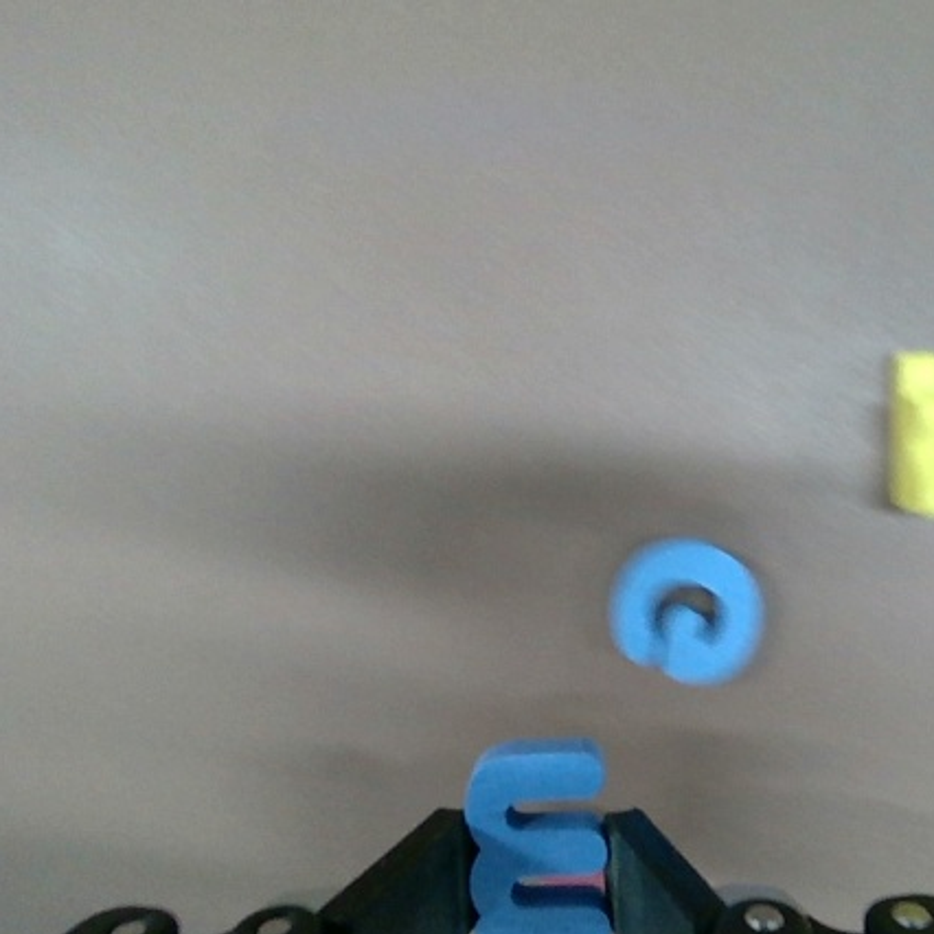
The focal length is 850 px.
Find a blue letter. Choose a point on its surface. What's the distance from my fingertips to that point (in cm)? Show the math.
Where the fingertips would meet: pixel (541, 838), depth ≈ 16.4 cm
Blue letter: pixel (533, 847), depth ≈ 14.5 cm
Forward = object depth - fingertip depth = 14.5 - 16.4 = -1.9 cm
Right of the fingertips ≈ 0.0 cm
Down from the fingertips ≈ -0.5 cm
Straight-line distance = √(forward² + right² + down²) = √((-1.9)² + 0.0² + (-0.5)²) = 2.0 cm
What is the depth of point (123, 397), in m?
0.203
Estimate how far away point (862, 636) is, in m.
0.191
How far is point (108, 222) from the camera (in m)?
0.198
